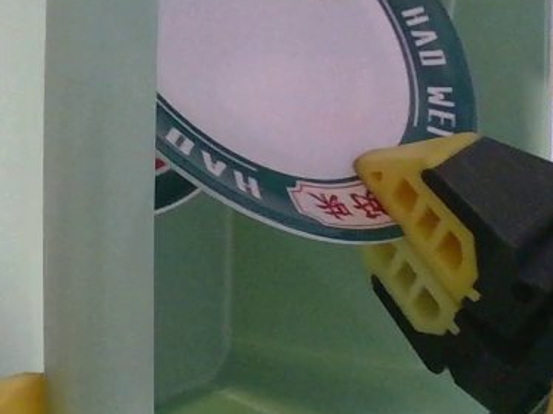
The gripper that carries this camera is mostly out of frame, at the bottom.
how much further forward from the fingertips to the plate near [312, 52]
6.0 inches
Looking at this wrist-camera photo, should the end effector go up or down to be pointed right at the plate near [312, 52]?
Up
